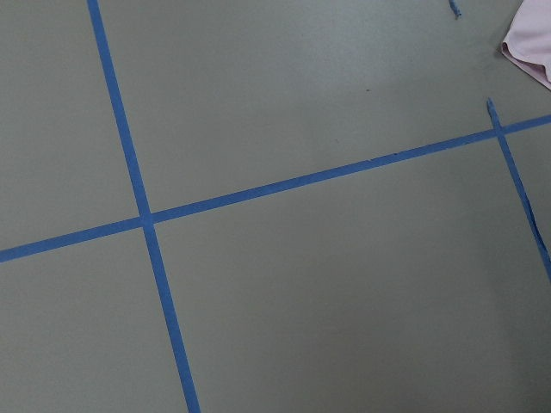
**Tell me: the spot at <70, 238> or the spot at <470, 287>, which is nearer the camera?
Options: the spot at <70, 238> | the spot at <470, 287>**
the spot at <70, 238>

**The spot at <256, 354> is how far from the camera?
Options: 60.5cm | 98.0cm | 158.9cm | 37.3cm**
37.3cm

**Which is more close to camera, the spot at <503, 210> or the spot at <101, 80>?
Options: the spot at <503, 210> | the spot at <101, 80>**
the spot at <101, 80>

